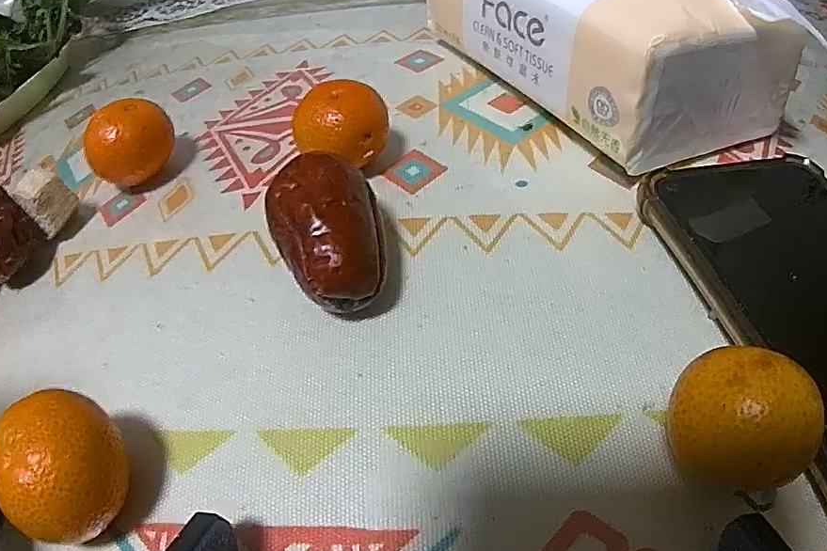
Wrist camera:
Horizontal move in the image needed to bring the date at (321, 201) to the orange at (59, 468): left.
Pushing the date at (321, 201) to the orange at (59, 468) moves it, in depth from the camera, closer
Sliding the orange at (59, 468) over to the date at (321, 201) would move it in the image in this vertical direction: up.
